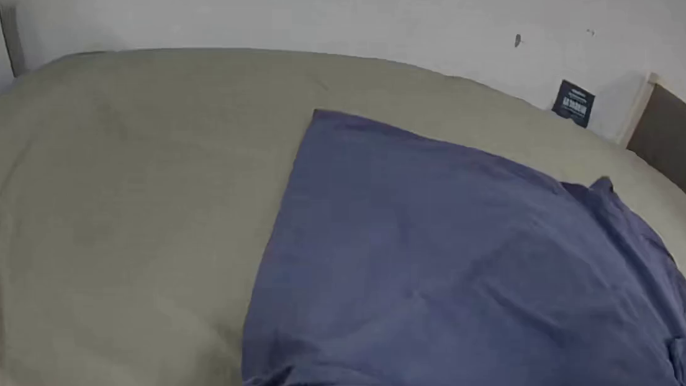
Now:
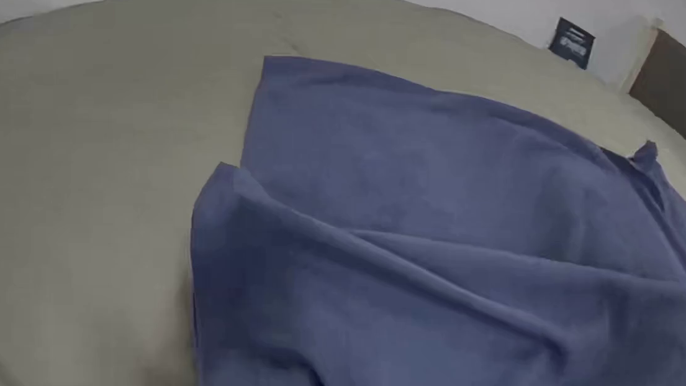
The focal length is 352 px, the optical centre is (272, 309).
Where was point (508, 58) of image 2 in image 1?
[503, 116]
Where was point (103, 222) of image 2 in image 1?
[216, 200]
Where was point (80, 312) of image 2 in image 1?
[206, 241]
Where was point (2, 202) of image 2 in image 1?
[137, 181]
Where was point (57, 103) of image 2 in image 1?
[164, 126]
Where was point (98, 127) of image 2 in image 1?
[201, 146]
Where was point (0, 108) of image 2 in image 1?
[113, 122]
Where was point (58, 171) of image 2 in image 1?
[178, 169]
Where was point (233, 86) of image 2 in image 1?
[291, 132]
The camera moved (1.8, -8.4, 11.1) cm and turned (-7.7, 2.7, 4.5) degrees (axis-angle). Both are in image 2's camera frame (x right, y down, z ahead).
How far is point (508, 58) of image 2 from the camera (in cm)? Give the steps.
Same point in image 1: (503, 116)
Lens distortion: too large to triangulate
Depth by eye ≈ 41.6 cm
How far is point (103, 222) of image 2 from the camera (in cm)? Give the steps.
Same point in image 1: (216, 200)
Lens distortion: too large to triangulate
Depth by eye ≈ 17.0 cm
